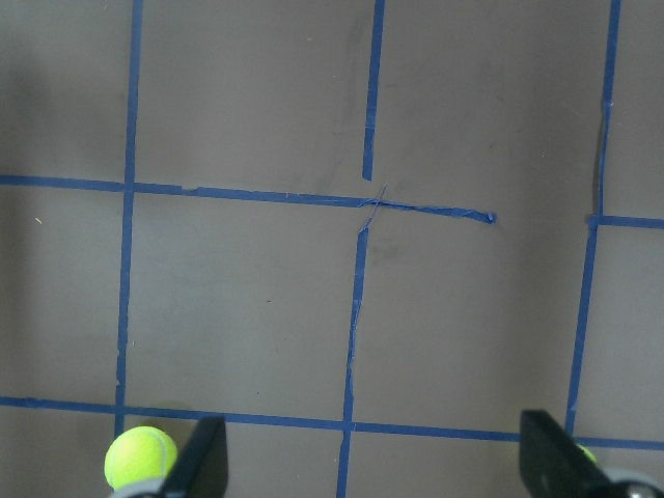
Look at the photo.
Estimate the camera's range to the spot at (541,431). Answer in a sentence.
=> I'd say 5.1 inches.
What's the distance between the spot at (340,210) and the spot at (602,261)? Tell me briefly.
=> Approximately 10.9 inches.
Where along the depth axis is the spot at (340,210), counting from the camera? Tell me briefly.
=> Close to 19.6 inches.
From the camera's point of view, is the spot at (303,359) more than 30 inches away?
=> no
